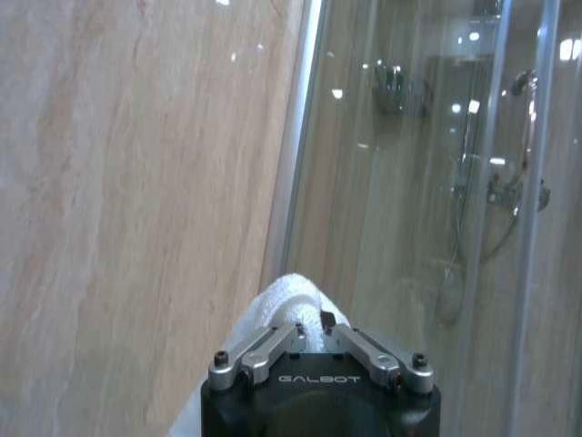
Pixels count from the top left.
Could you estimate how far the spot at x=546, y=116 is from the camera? 50.2 centimetres.
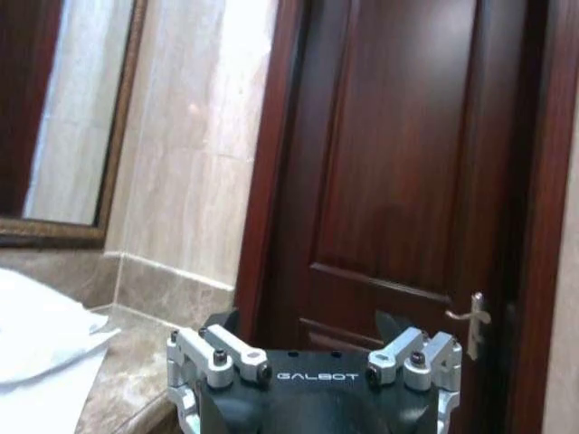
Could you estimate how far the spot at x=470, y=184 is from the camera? 88.0 centimetres.
